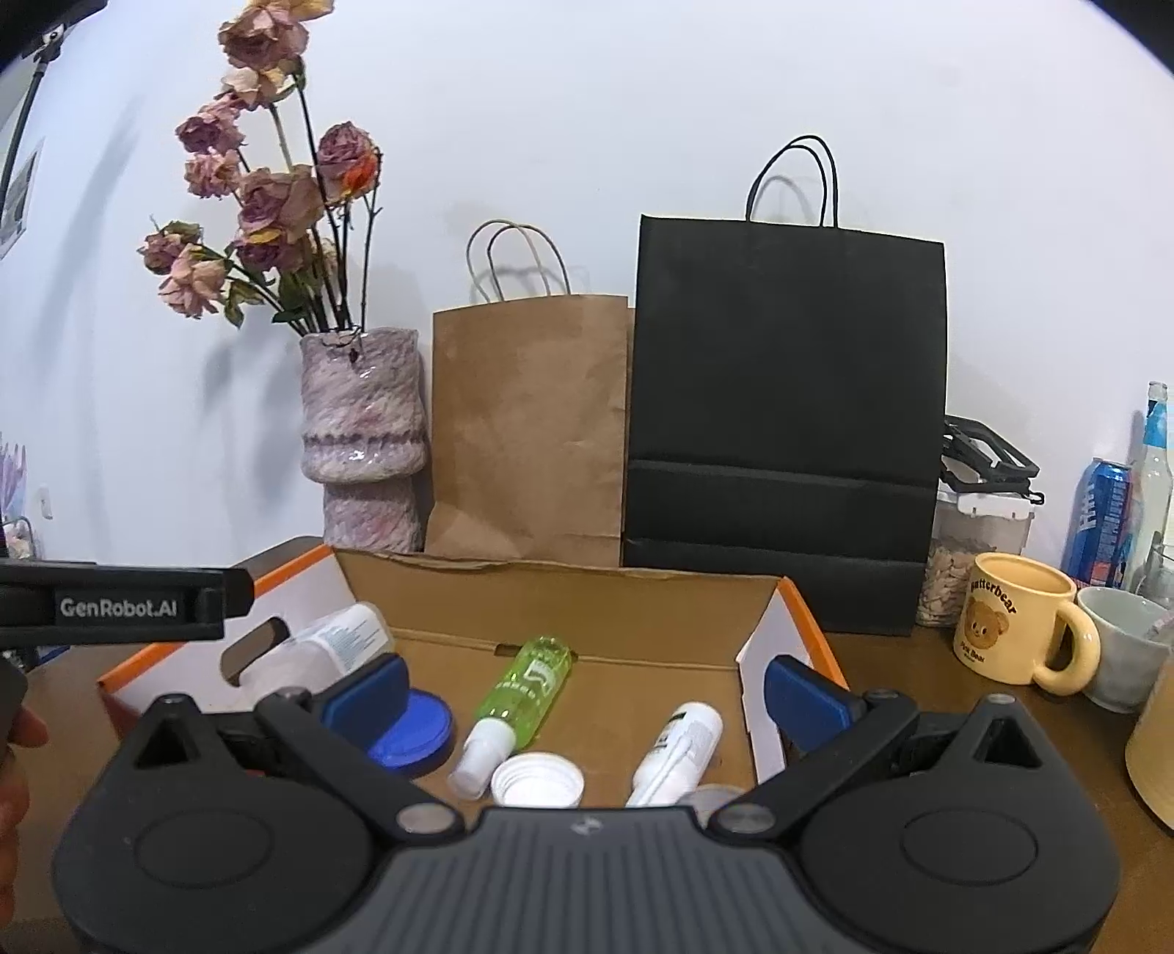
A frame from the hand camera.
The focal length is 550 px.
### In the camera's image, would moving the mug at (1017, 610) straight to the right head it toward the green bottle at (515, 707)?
no

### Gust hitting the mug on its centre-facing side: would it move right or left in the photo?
right

